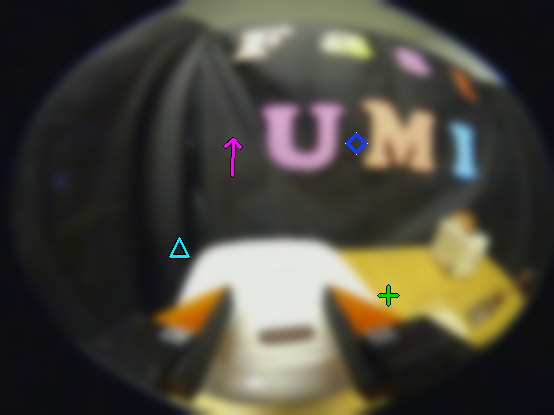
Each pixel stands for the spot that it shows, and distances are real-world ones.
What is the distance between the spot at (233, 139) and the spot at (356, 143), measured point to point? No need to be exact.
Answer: 45 cm.
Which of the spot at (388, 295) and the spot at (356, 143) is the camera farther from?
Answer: The spot at (356, 143).
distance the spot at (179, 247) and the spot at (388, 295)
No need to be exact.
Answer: 72 cm.
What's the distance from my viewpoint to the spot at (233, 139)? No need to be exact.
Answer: 64 cm.
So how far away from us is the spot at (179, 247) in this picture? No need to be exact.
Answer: 62 cm.
